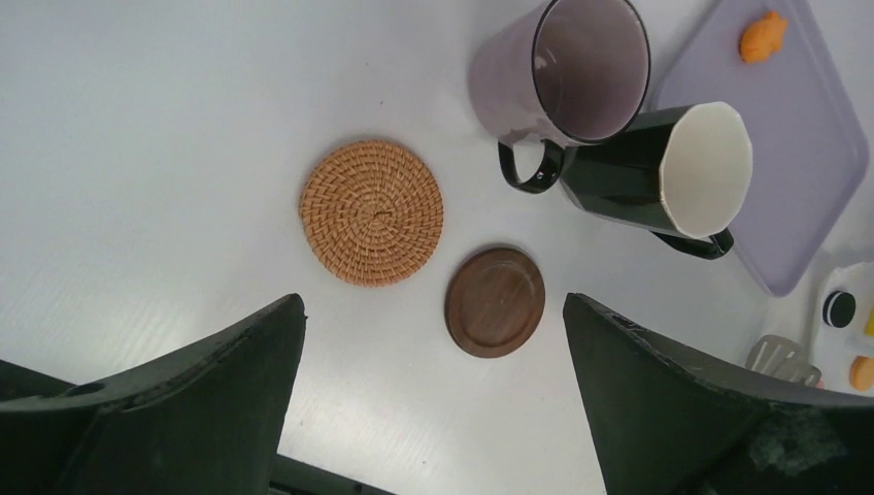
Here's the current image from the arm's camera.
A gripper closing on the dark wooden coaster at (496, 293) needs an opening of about 8.9 centimeters.
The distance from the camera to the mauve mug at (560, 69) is 33.1 centimeters.
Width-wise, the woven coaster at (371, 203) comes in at 9.6 centimeters.
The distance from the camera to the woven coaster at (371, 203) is 30.0 centimeters.
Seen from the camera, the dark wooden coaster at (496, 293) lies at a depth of 35.0 centimeters.
